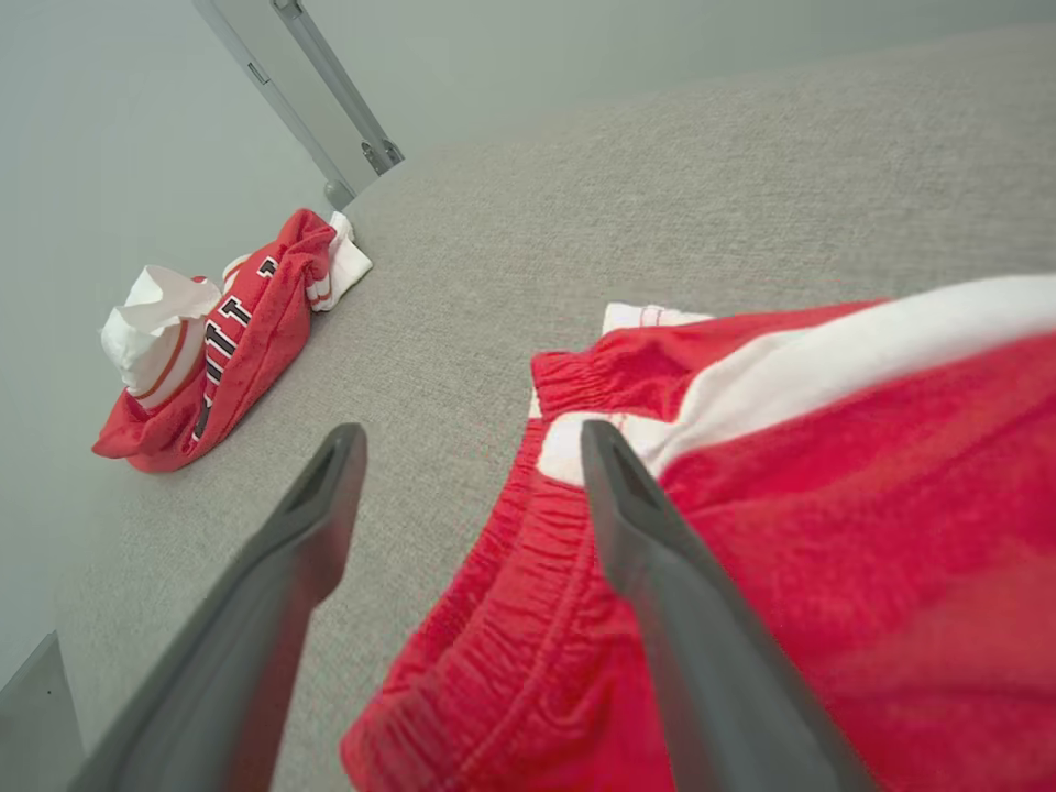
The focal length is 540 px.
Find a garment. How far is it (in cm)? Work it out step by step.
Pixel: (226, 342)
Opposite edges: (145, 271), (273, 381)
Size in the image = sqrt((273 - 145)**2 + (381 - 271)**2) = 169 px
Physical size ~ 10.3 cm
Distance from the camera = focal length * physical size / size in the image = 540 * 10.3 / 169 = 32.9 cm
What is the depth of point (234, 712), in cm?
5.9
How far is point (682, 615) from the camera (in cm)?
6.9
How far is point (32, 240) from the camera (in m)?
0.75
